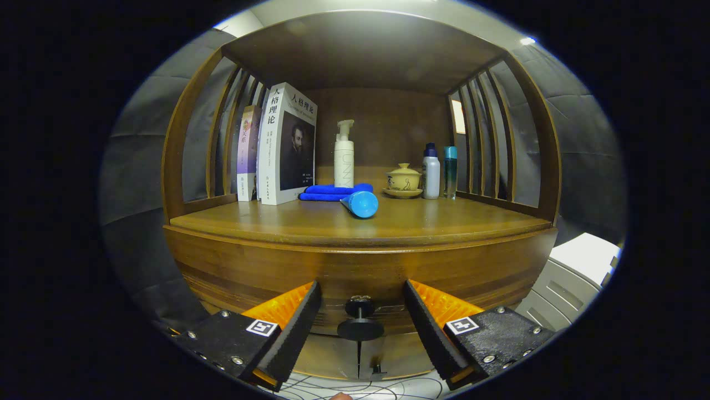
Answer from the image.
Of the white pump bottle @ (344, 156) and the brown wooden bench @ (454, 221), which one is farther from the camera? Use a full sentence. In this photo, of the brown wooden bench @ (454, 221) and the white pump bottle @ (344, 156), the more distant one is the white pump bottle.
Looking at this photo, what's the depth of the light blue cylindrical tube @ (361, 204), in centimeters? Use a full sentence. The light blue cylindrical tube @ (361, 204) has a depth from the camera of 20.1 cm.
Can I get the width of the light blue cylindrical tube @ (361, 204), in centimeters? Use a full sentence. From the image, the width of the light blue cylindrical tube @ (361, 204) is estimated at 3.4 cm.
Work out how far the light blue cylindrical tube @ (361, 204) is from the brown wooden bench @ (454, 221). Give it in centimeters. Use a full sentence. The 3D distance between the light blue cylindrical tube @ (361, 204) and the brown wooden bench @ (454, 221) comes to 10.7 cm.
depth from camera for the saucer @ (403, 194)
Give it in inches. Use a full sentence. The camera sees the saucer @ (403, 194) at a depth of 14.5 in.
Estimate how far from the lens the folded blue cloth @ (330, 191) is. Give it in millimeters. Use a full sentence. In this image, the depth of the folded blue cloth @ (330, 191) is roughly 342 mm.
